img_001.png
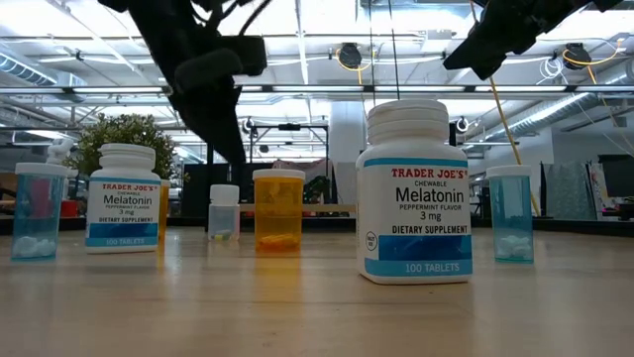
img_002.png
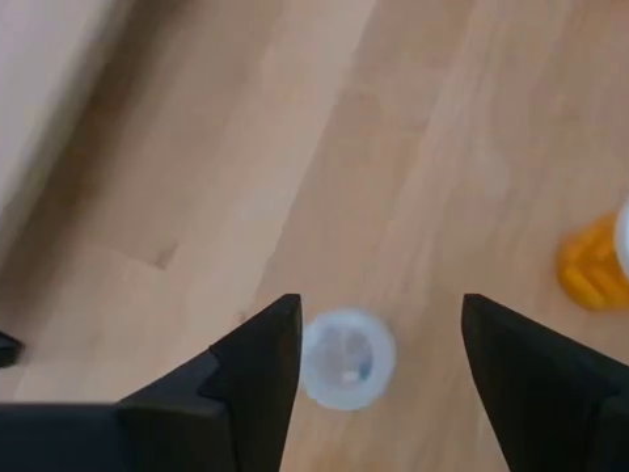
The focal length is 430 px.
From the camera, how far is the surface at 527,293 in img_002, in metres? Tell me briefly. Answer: 0.18m or so.
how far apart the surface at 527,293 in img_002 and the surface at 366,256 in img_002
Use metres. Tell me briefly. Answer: About 0.07m, straight-line.
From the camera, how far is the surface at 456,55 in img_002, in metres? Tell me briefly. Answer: Roughly 0.21m from the viewpoint.
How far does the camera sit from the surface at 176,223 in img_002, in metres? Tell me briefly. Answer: Estimated at 0.21m.
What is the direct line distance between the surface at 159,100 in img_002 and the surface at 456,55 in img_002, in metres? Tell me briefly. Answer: Straight line: 0.15m.
